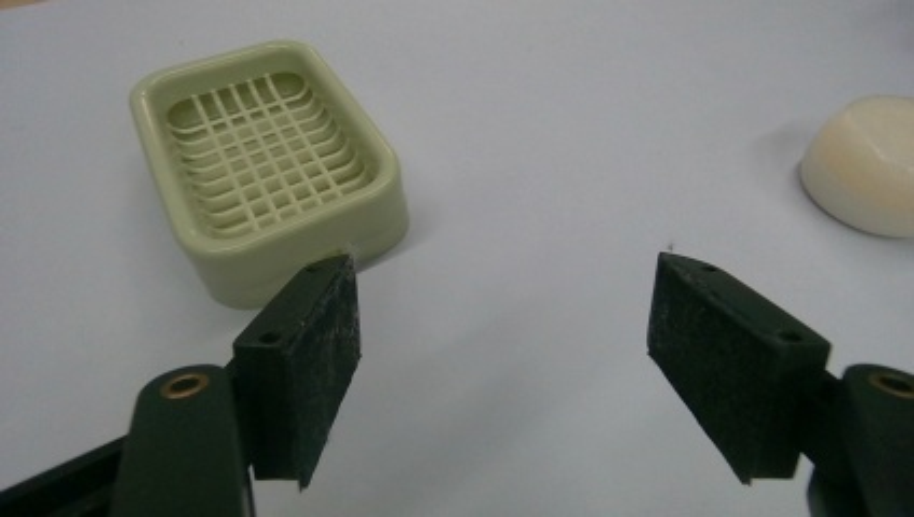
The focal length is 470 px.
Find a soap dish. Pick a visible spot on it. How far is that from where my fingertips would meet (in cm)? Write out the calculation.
Where the fingertips would meet: pixel (497, 289), depth ~ 11.4 cm
Soap dish: pixel (270, 156), depth ~ 20.6 cm
Forward = object depth - fingertip depth = 20.6 - 11.4 = 9.2 cm
Right of the fingertips ~ -9.2 cm
Down from the fingertips ~ -5.3 cm
Distance = sqrt(forward**2 + right**2 + down**2) = sqrt(9.2**2 + (-9.2)**2 + (-5.3)**2) = 14.0 cm
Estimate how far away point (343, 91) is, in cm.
21.0
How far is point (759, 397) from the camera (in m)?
0.07
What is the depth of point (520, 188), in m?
0.22
